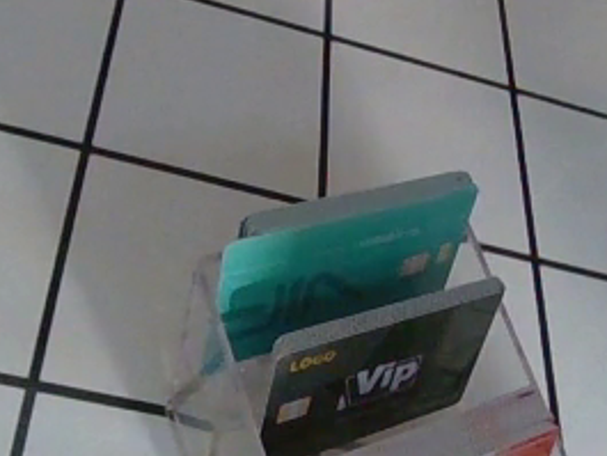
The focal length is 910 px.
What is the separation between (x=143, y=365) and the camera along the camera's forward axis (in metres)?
0.315

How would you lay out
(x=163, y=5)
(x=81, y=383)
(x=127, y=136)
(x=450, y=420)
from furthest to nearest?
1. (x=163, y=5)
2. (x=127, y=136)
3. (x=81, y=383)
4. (x=450, y=420)

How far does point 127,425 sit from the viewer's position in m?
0.301

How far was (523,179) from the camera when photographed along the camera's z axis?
0.429m

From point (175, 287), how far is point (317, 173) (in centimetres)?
8.8

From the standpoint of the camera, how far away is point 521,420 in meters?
0.290

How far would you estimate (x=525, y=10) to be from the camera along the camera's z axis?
0.500m

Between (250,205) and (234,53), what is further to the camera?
(234,53)

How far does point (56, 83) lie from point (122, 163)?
0.151 ft

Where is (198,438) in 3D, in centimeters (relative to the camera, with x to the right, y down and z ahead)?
(-3.4, 6.6, 28.9)

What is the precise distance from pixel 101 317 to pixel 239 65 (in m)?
0.142

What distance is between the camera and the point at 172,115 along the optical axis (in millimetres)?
375

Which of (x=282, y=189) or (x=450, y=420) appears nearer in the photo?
(x=450, y=420)

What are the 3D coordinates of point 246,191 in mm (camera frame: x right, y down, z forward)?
(-24, -15, 369)

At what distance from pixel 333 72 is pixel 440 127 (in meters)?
0.056

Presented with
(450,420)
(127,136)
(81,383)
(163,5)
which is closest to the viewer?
(450,420)

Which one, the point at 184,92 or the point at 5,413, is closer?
the point at 5,413

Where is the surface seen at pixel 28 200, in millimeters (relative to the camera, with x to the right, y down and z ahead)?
(-103, -10, 331)

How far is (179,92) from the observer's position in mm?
383

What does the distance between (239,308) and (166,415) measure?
0.193ft

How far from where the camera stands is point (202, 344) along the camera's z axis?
0.899 feet

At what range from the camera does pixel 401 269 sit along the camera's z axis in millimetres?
306

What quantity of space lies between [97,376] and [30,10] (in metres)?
0.168
